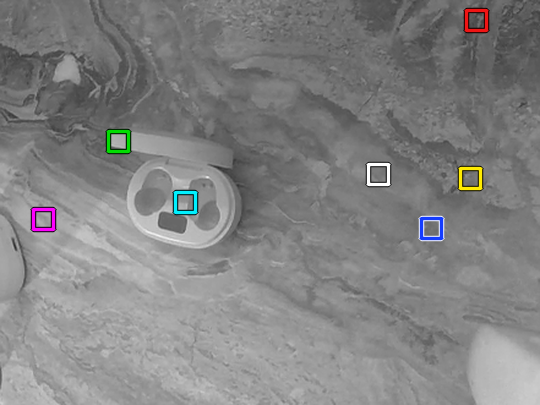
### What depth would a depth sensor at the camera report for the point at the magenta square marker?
roughly 27.7 centimeters

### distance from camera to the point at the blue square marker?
roughly 20.8 centimeters

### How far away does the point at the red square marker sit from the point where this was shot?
roughly 20.4 centimeters

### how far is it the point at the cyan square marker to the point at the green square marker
roughly 4.3 centimeters

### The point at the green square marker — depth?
roughly 20.1 centimeters

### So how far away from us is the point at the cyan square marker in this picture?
roughly 22.4 centimeters

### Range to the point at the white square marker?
roughly 21.5 centimeters

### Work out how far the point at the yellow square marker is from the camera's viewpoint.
roughly 20.3 centimeters

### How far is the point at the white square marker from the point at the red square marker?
roughly 7.6 centimeters

